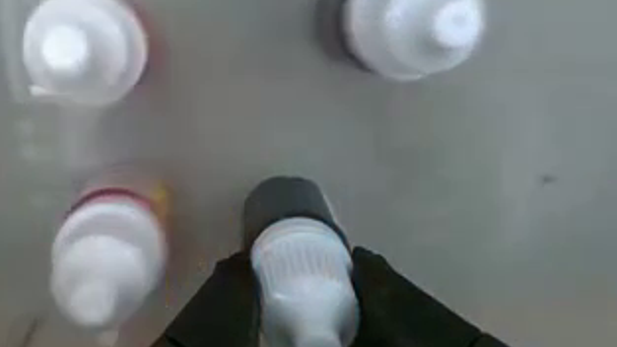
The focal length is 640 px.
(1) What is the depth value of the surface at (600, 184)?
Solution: approximately 144 mm
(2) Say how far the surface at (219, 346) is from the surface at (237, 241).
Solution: approximately 61 mm
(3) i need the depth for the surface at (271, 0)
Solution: approximately 125 mm
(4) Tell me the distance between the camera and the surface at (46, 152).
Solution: approximately 125 mm
